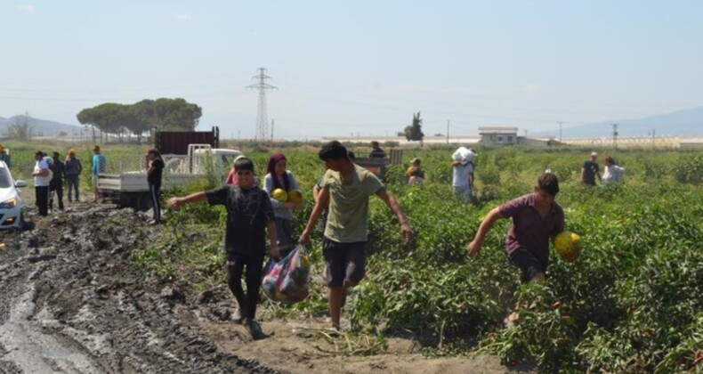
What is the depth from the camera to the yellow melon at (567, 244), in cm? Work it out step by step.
Edges: (567, 231), (567, 261)
True span across the view ≈ 24.5 cm
Span in pixels = 261 − 231 = 30 px
Focal length ≈ 1030 px
Distance = focal length × true span / span in pixels = 1030 × 24.5 / 30 = 841.2 cm
